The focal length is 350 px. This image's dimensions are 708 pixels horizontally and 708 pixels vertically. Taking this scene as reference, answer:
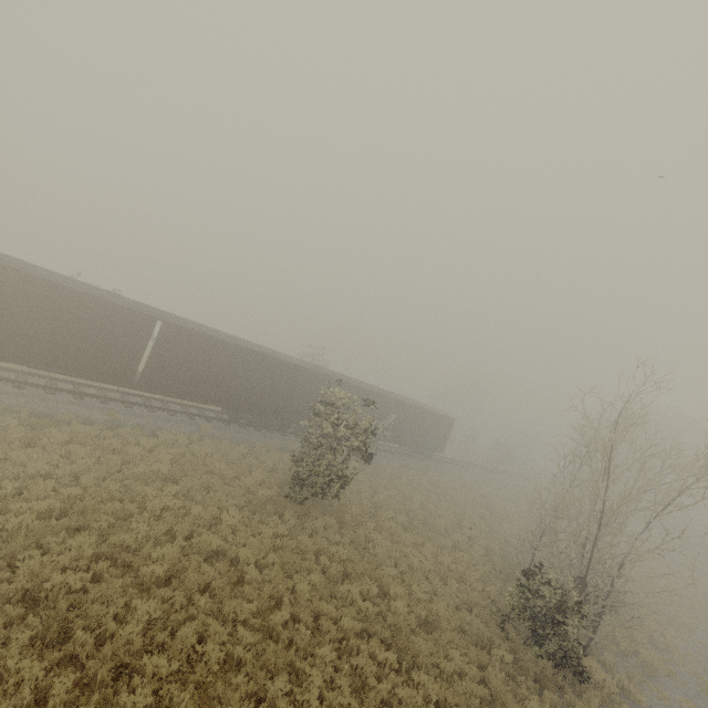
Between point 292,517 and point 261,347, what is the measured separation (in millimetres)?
10758

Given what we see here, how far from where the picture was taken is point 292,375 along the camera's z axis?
22141mm

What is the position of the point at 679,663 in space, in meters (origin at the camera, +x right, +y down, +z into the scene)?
(13.62, 12.92, 14.80)

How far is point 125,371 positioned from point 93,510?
8295mm

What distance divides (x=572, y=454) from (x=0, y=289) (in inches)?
927

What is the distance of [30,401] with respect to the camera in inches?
572

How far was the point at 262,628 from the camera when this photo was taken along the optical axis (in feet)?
28.7

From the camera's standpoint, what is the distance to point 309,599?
31.4 ft

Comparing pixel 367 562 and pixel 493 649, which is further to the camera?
pixel 367 562

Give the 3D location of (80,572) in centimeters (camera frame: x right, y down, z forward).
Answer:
(-582, 464, 752)

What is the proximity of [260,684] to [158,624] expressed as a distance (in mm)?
2435

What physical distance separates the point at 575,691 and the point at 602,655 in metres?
4.00

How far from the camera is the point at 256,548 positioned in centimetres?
1083

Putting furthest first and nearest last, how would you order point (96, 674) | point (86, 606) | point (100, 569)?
1. point (100, 569)
2. point (86, 606)
3. point (96, 674)

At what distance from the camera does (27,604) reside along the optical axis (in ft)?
23.2

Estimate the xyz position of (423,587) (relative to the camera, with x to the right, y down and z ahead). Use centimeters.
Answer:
(247, 835, 1264)

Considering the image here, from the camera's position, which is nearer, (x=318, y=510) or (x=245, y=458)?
(x=318, y=510)

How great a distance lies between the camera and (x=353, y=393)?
2556cm

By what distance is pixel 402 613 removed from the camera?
35.4 ft

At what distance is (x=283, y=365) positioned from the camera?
21609 mm

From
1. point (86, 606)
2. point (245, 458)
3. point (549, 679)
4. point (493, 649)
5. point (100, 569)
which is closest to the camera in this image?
point (86, 606)

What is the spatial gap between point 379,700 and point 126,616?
587 cm

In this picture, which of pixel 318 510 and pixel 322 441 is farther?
pixel 318 510
